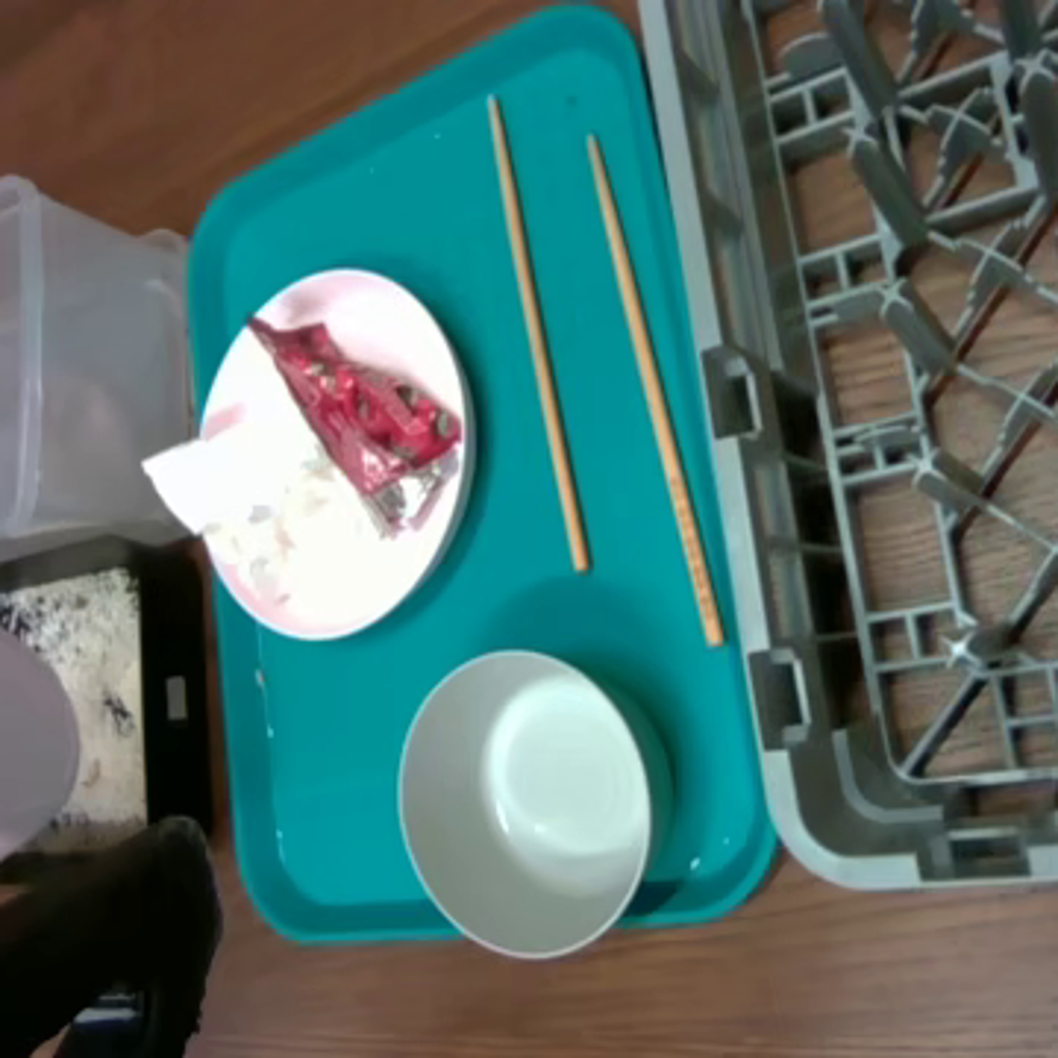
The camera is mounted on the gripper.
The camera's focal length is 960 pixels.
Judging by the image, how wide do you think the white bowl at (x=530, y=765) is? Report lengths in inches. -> 5 inches
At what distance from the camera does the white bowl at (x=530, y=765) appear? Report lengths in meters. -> 0.43 meters
